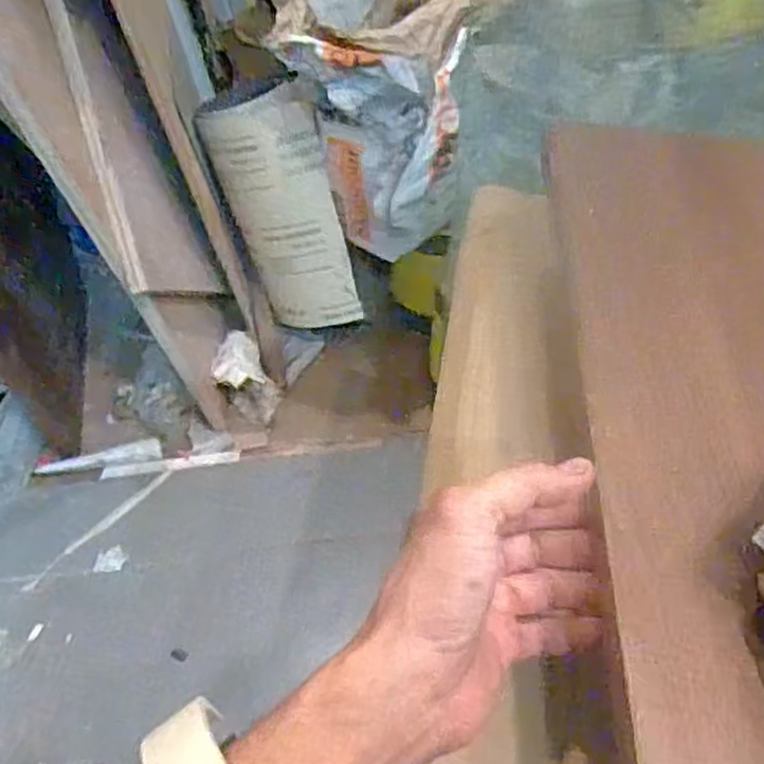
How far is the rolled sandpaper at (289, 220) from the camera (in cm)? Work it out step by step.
Endpoints: (247, 86), (310, 330)
True size ≈ 35.1 cm
Size in the image = sqrt((310 - 247)^2 + (330 - 86)^2) = 252 px
Focal length ≈ 780 px
Distance from the camera = focal length * true size / size in the image = 780 * 35.1 / 252 = 108.6 cm
